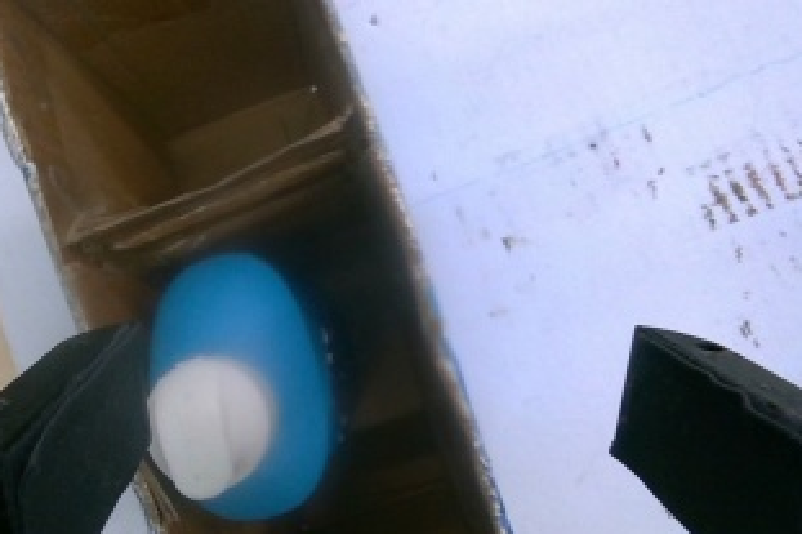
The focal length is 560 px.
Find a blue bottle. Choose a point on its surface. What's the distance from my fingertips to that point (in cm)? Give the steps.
Where the fingertips would meet: at (373, 347), depth ≈ 11.4 cm
Blue bottle: at (238, 403), depth ≈ 13.4 cm
Forward = object depth − fingertip depth = 13.4 − 11.4 = 2.0 cm
Right of the fingertips ≈ -3.1 cm
Down from the fingertips ≈ 1.5 cm
Straight-line distance = √(forward² + right² + down²) = √(2.0² + (-3.1)² + 1.5²) = 4.0 cm
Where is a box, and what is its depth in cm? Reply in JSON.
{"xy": [189, 114], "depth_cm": 31.7}
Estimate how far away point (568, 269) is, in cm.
32.4
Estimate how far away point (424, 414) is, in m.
0.324
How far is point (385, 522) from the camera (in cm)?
29.0
